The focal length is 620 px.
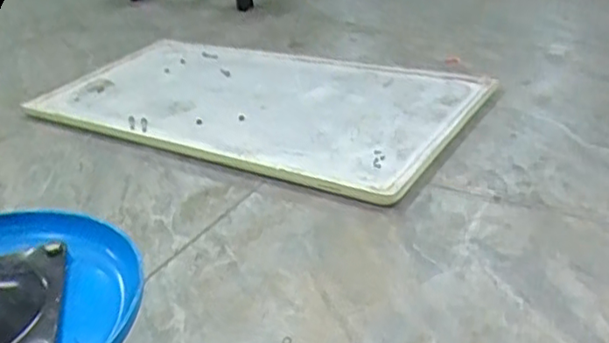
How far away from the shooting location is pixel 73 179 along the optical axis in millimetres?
1426

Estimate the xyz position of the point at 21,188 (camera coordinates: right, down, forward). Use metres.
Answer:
(-0.656, 0.040, 1.427)

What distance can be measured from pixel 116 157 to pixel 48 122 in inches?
15.13

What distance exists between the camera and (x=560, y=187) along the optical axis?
1.151 meters

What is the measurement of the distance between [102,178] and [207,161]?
244 mm

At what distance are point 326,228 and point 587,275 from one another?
44.0 cm

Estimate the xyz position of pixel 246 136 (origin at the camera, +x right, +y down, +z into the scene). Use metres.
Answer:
(-0.140, -0.083, 1.478)

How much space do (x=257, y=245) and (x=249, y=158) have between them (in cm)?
30.3

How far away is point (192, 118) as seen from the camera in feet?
5.228

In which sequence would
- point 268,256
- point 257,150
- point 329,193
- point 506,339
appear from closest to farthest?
1. point 506,339
2. point 268,256
3. point 329,193
4. point 257,150

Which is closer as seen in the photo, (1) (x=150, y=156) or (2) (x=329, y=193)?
(2) (x=329, y=193)

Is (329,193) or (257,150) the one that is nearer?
(329,193)

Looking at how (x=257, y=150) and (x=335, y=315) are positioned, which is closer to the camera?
(x=335, y=315)

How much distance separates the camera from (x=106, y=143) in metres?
1.581

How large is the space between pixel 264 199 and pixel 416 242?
33.7 centimetres

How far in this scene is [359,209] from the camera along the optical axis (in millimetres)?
1168

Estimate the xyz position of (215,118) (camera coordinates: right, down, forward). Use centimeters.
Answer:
(-22.4, -13.4, 155.6)

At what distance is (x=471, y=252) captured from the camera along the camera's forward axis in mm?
1009

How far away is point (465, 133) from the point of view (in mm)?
1343

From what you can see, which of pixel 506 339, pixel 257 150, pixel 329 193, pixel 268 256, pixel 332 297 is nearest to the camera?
pixel 506 339

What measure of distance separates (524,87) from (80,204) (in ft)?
3.796

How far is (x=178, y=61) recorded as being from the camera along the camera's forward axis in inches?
80.07

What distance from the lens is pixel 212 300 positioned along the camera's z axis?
3.241ft
